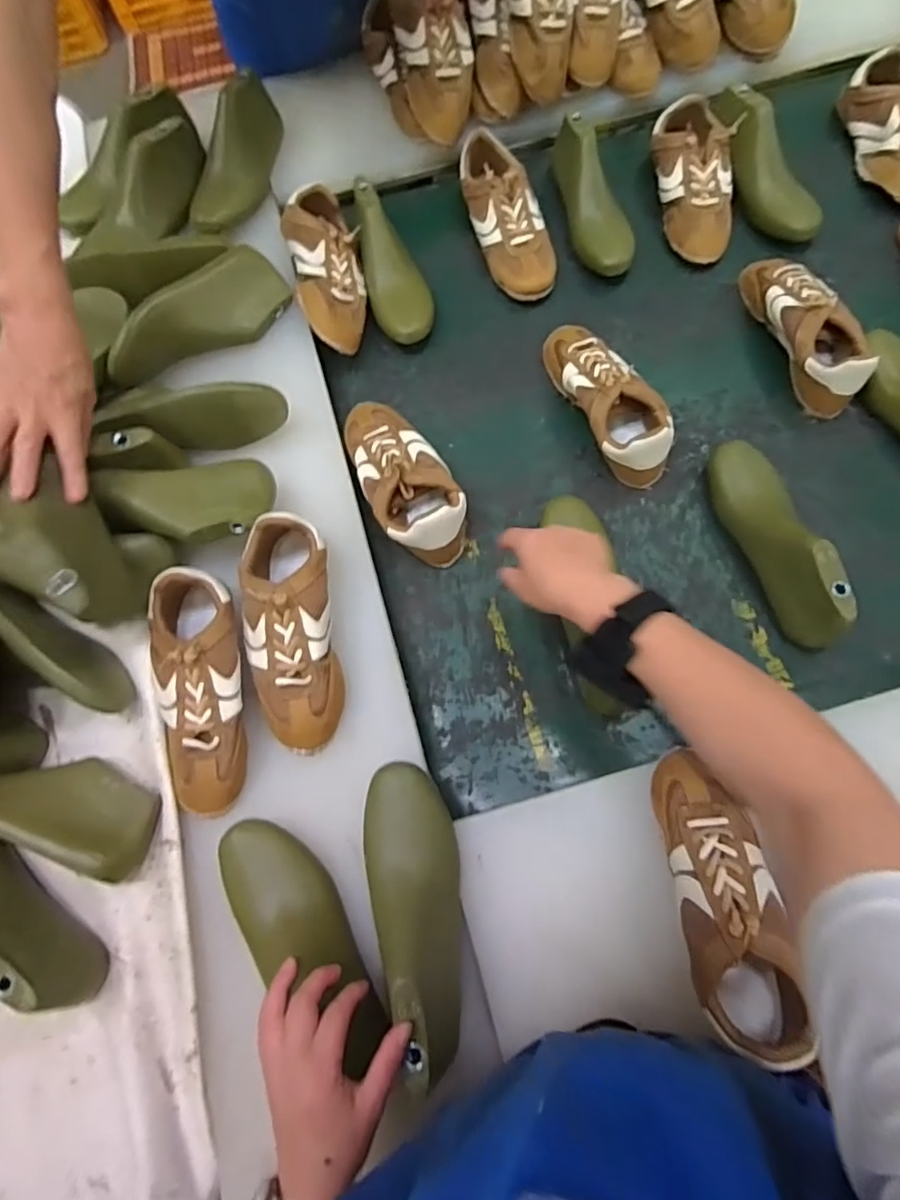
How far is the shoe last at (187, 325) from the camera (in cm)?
68.8
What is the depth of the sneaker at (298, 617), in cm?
57.8
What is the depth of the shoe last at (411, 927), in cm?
48.2
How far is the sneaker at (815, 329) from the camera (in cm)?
69.6
